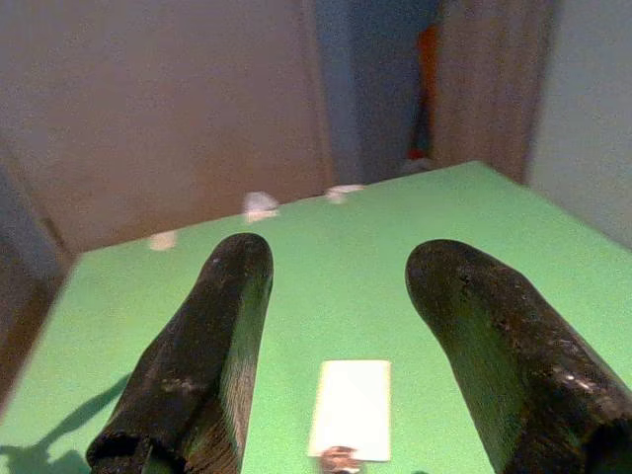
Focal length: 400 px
How far away does the white card at (351,408) sit from the point where this was shot (centimetres)?

The depth is 27.8 cm.

Pick the farther one: the spot at (170,261) or the spot at (403,407).

The farther one is the spot at (170,261).

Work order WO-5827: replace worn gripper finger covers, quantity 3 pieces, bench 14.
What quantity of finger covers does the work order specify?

3 pieces

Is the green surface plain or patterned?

Plain, without a pattern.

From the camera's point of view, is the spot at (483,417) or the spot at (126,325) farther away?

That's the spot at (126,325).

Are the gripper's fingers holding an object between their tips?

No, they are not.

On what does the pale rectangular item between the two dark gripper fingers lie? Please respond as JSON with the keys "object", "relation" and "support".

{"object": "pale rectangular item", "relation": "on", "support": "green surface"}

the depth at the spot at (559,197) (centimetres)?

Its depth is about 47.2 cm.

